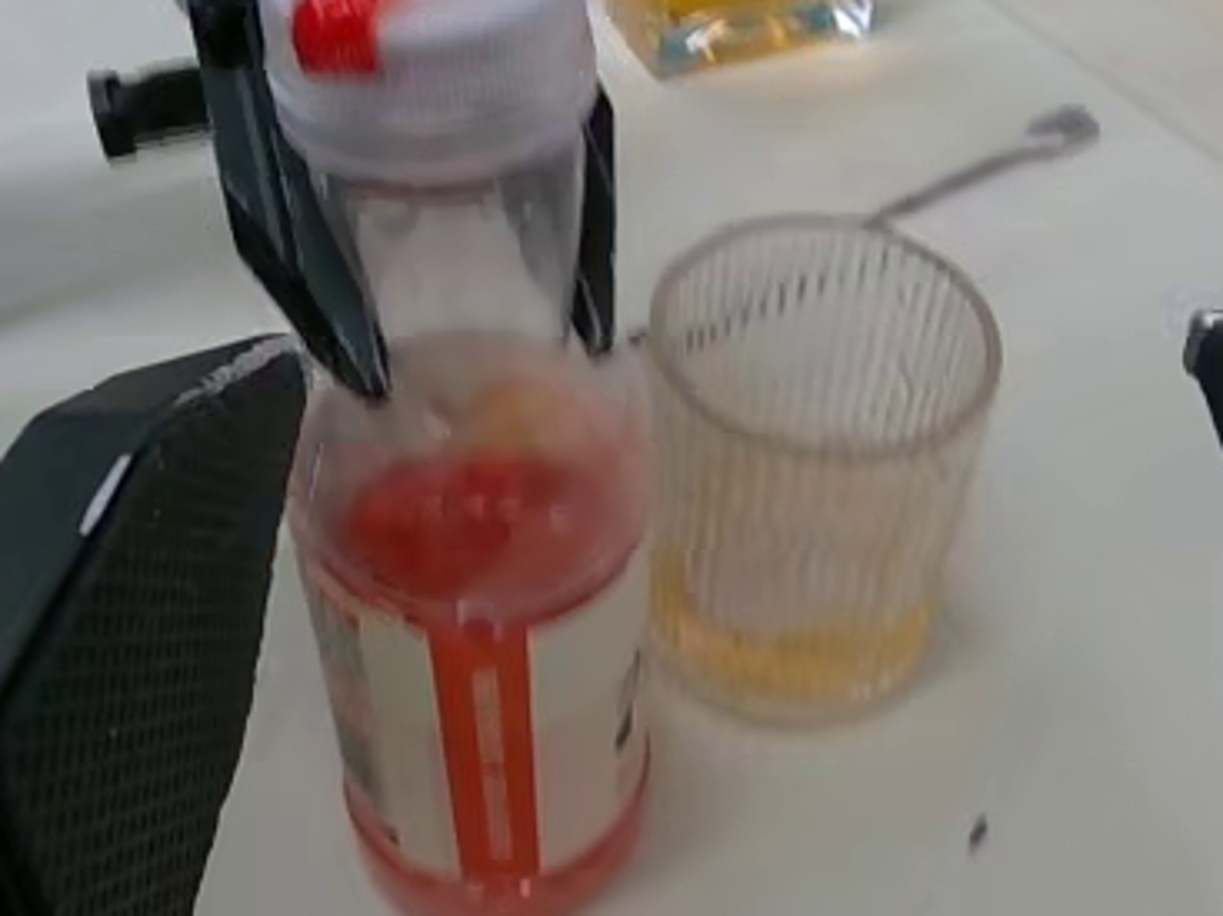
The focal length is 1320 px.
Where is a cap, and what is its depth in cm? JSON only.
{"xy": [438, 68], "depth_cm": 13.9}
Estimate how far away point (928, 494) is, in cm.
24.1
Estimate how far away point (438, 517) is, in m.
0.182
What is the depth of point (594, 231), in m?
0.193
